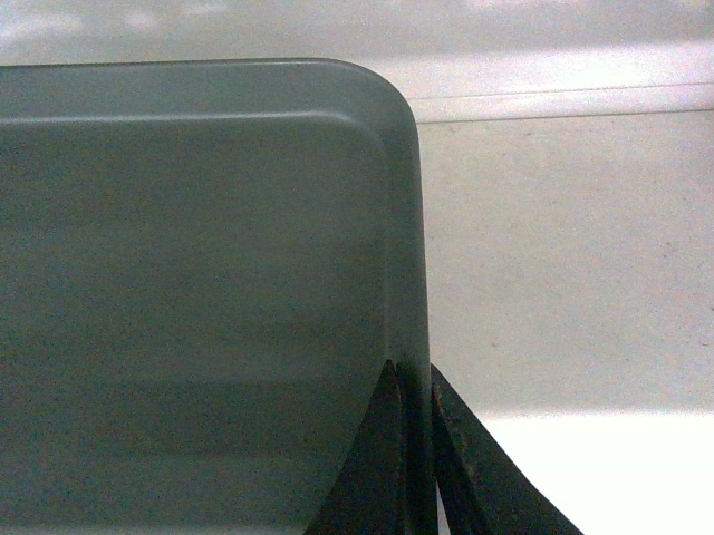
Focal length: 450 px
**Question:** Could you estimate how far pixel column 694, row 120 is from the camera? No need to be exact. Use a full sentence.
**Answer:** The z-distance from the camera to pixel column 694, row 120 is 297 mm.

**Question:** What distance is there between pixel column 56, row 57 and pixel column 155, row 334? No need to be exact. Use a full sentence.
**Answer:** The estimated distance from pixel column 155, row 334 to pixel column 56, row 57 is 273 mm.

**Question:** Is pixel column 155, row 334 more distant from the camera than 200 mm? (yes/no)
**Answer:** no

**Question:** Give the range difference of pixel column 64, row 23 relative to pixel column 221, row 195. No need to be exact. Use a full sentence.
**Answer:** The distance from the camera to pixel column 64, row 23 exceeds that to pixel column 221, row 195 by 132 mm.

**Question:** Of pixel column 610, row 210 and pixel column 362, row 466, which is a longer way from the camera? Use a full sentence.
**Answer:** Of pixel column 610, row 210 and pixel column 362, row 466, the camera is farther from pixel column 610, row 210.

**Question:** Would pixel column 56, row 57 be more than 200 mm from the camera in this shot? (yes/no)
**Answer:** yes

